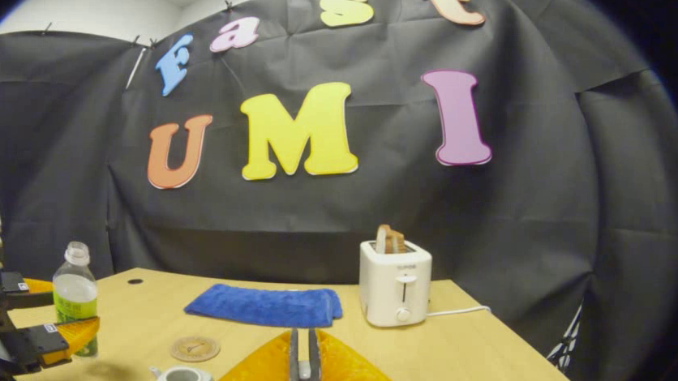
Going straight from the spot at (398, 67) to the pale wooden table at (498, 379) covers 0.79m.
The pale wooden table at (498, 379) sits 0.21m from the camera.
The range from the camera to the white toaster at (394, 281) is 0.42m.
